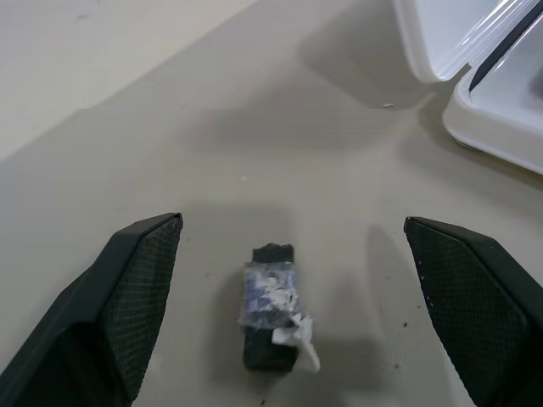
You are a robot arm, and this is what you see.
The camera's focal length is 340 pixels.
Report the depth difference of point (389, 208) with respect to the small dark clip located at (272, 309). Answer in mm. Use a full sentence.
=> The distance from the camera to point (389, 208) minus the distance to the small dark clip located at (272, 309) comes out to 27 millimeters.
Compute the norm of the vector from point (389, 208) to point (309, 268). Answer in mm. Use a full sentence.
=> Going straight from point (389, 208) to point (309, 268) covers 40 millimeters.
Please verify whether the lens is less than 240 millimeters from point (377, 320).
=> Yes.
depth from camera for point (254, 310)
Answer in mm. Use a full sentence.
=> The picture puts point (254, 310) at a depth of 102 millimeters.
